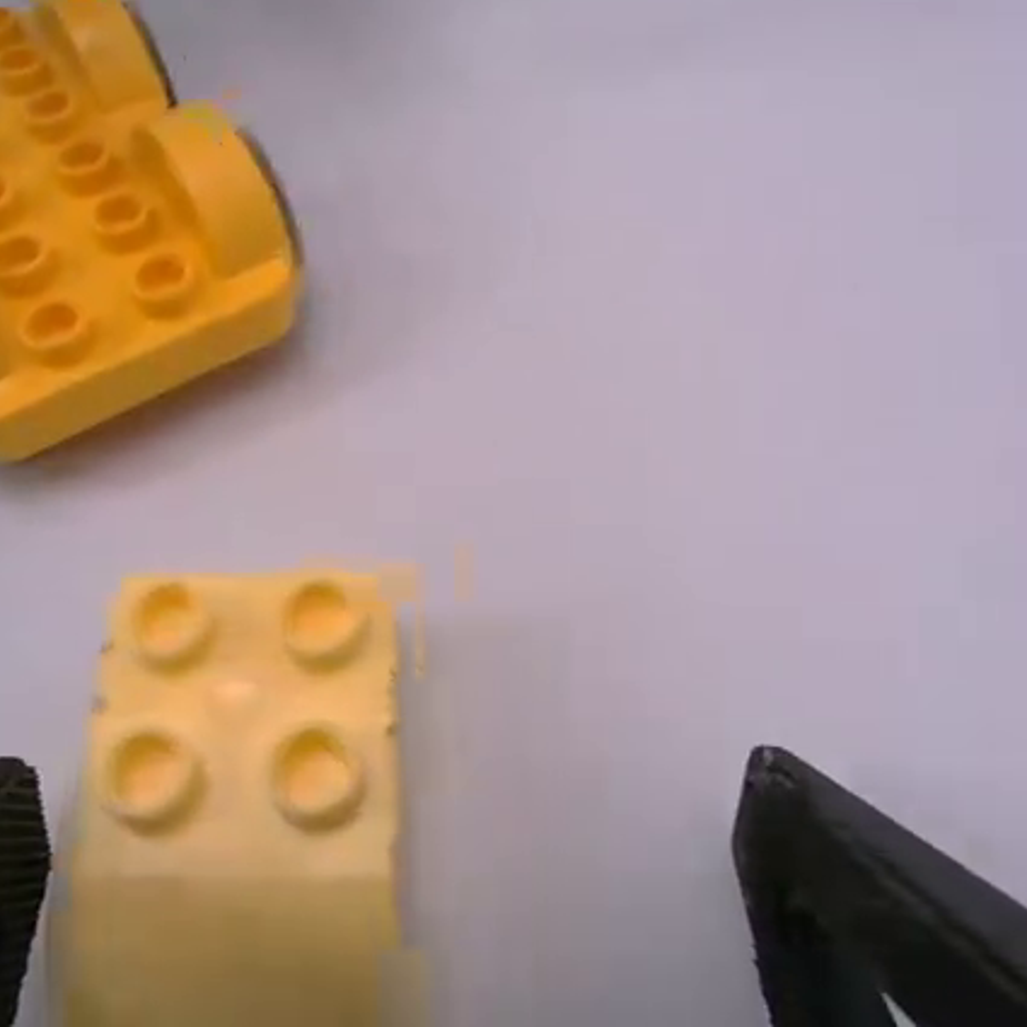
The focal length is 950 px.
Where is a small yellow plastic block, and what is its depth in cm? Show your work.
Location: (228, 859)
Edge pixels: (78, 799), (397, 799)
Size in the image = 397 - 78 = 319 px
Real size ≈ 3.1 cm
Distance from the camera = focal length · real size / size in the image = 950 · 3.1 / 319 = 9.2 cm
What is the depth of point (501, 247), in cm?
16.7
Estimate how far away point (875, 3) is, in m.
0.206
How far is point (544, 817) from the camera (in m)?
0.110
